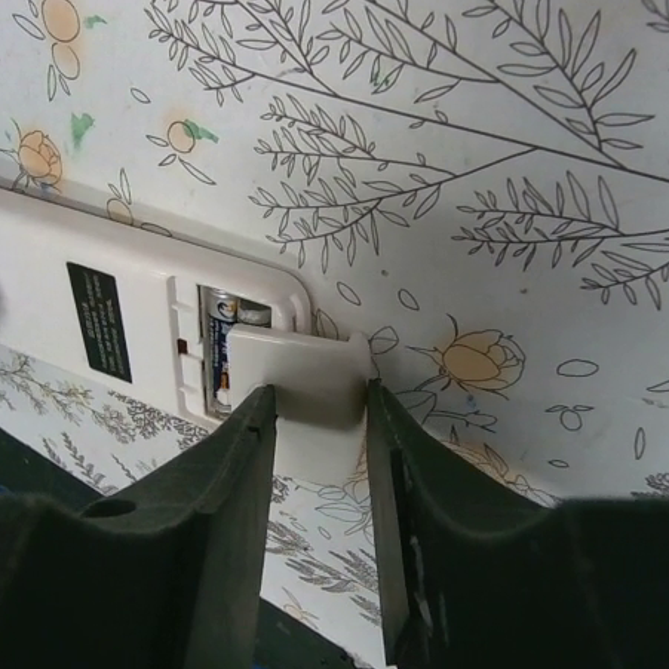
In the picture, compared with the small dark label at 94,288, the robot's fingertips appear lower.
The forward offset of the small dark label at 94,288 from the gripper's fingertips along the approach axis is 0.029 m.
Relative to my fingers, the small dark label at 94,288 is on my left.
